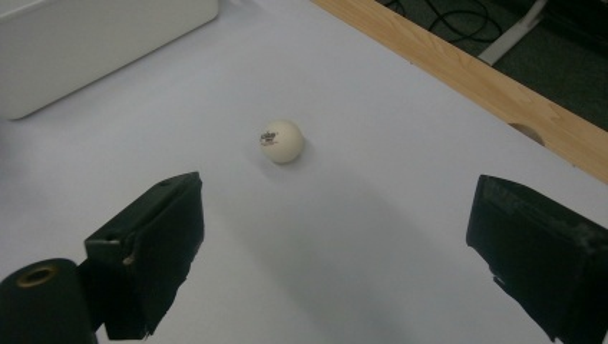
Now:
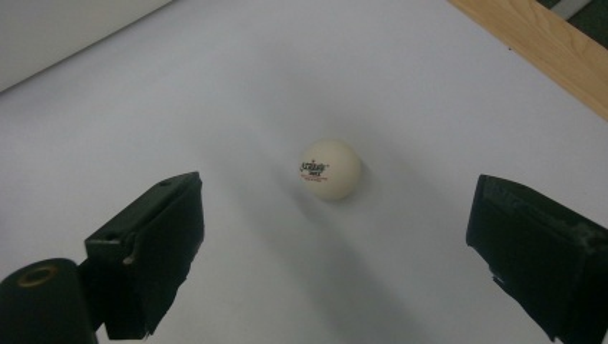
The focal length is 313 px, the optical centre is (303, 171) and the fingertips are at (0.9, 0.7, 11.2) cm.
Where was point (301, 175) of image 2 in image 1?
[261, 143]
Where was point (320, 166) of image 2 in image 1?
[272, 135]
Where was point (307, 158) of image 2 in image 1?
[264, 131]
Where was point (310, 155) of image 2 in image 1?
[266, 130]
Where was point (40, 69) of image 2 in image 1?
[69, 92]
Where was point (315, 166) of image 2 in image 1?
[269, 135]
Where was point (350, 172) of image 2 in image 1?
[295, 141]
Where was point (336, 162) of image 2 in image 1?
[284, 133]
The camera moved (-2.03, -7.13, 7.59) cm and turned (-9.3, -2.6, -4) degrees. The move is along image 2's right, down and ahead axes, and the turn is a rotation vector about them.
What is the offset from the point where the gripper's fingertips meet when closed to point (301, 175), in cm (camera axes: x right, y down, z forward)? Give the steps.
Match in image 1: (261, 143)
Lens distortion: small
With the camera's turn undone = (261, 143) rotated by (9.3, 2.6, 4) degrees = (278, 88)
Disparity in y = 88 - 175 = -87 px
Pixels from centre = 88 - 171 = -83 px
Depth = (focal length * move down - pixels from centre * move ahead) / disparity = (313 * (-7.13) - (-83) * 7.59) / (-87) = (-2231.69 - (-629.97)) / (-87) = -1601.72 / (-87) = 18.4 cm
Right of the camera = (x - centre x) * depth / focal length = (301 - 303) * 18.4 / 313 = -0.1 cm
Down from the camera = (y - centre y) * depth / focal length = (175 - 171) * 18.4 / 313 = 0.2 cm
From the fingertips = (right, down, depth) - fingertips = (-0.1, 0.2, 18.4) - (0.9, 0.7, 11.2) = (-1.0, -0.5, 7.2) cm
If I closed now, would that point be between the fingertips? no
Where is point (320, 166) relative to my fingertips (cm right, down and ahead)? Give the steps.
Match in image 1: (272, 135)
Lens distortion: small
With the camera's turn undone = (272, 135) rotated by (9.3, 2.6, 4) degrees = (290, 81)
Disparity in y = 81 - 166 = -85 px
Pixels from centre = 81 - 171 = -90 px
Depth = (focal length * move down - pixels from centre * move ahead) / disparity = (313 * (-7.13) - (-90) * 7.59) / (-85) = (-2231.69 - (-683.1)) / (-85) = -1548.59 / (-85) = 18.2 cm
Right of the camera = (x - centre x) * depth / focal length = (320 - 303) * 18.2 / 313 = 1.0 cm
Down from the camera = (y - centre y) * depth / focal length = (166 - 171) * 18.2 / 313 = -0.3 cm
From the fingertips = (right, down, depth) - fingertips = (1.0, -0.3, 18.2) - (0.9, 0.7, 11.2) = (0.1, -1.0, 7.0) cm
If I closed now, would that point be between the fingertips? no
